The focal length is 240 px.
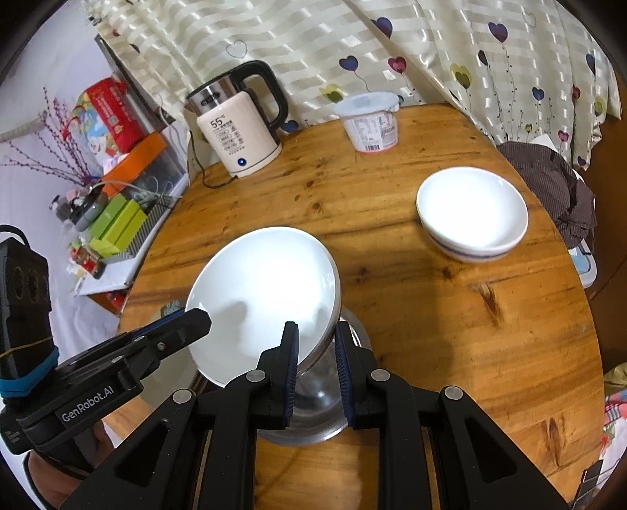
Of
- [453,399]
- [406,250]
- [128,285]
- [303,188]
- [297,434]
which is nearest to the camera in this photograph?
[453,399]

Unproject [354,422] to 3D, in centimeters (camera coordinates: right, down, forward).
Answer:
(1.3, 5.0, 6.4)

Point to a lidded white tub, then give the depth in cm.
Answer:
(370, 121), 32.6 cm

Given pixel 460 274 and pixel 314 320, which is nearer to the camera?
pixel 314 320

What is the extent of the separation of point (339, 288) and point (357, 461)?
0.492 feet

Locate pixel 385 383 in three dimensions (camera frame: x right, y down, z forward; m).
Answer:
(0.025, 0.040, 0.073)

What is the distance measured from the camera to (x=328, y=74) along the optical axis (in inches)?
18.63

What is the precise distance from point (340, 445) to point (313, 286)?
138 millimetres

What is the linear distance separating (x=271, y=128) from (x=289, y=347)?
0.52 metres

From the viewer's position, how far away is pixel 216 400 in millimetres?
69

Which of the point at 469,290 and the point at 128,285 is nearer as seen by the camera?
the point at 469,290

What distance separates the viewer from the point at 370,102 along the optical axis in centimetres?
32.9

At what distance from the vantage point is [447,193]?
21.0 cm

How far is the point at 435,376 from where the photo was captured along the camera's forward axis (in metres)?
0.17

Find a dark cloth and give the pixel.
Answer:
(548, 180)

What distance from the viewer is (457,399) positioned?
6.0 centimetres

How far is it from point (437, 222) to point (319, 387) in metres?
0.19

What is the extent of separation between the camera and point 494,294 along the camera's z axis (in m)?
0.18

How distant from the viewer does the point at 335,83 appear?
19.41 inches
